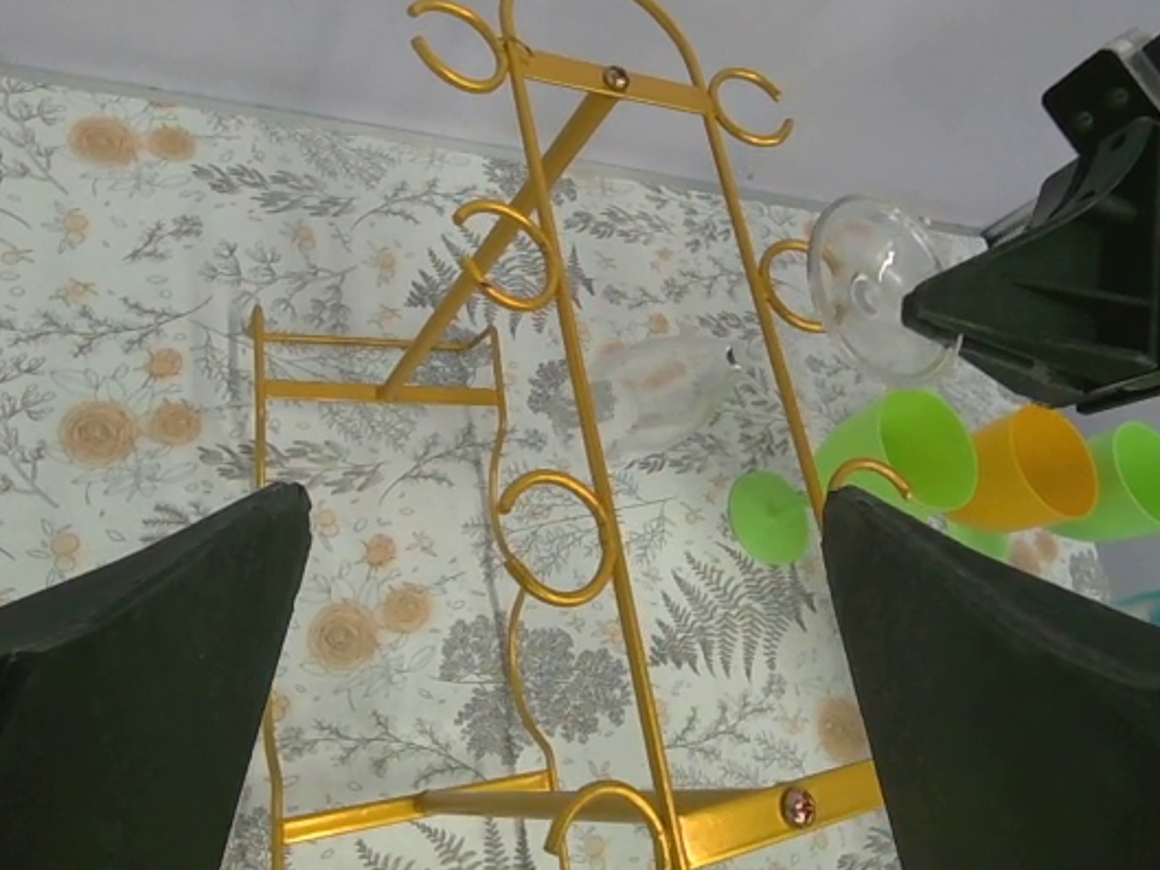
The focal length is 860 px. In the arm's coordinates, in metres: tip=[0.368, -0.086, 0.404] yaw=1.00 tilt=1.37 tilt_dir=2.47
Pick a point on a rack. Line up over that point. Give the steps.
Rack: pixel (700, 827)
Spot straight below the gripper: (251, 718)
Error right in the image ≈ 0.064 m
Error up in the image ≈ -0.052 m
Image right, in the arm's axes = (cos(yaw), sin(yaw)) = (cos(1.00), sin(1.00)) = (0.540, 0.841)
Image up, in the arm's axes = (-sin(yaw), cos(yaw)) = (-0.841, 0.540)
Move = error right × image right + error up × image up = 0.064 × (0.540, 0.841) + (-0.052) × (-0.841, 0.540) = (0.078, 0.026) m
Goal = tip + move = (0.368, -0.086) + (0.078, 0.026) = (0.446, -0.060) m
Distance to move = √(0.078² + 0.026²) = 0.082 m
Already lined up (within 0.02 m)? 0.082 ≥ 0.02, so no
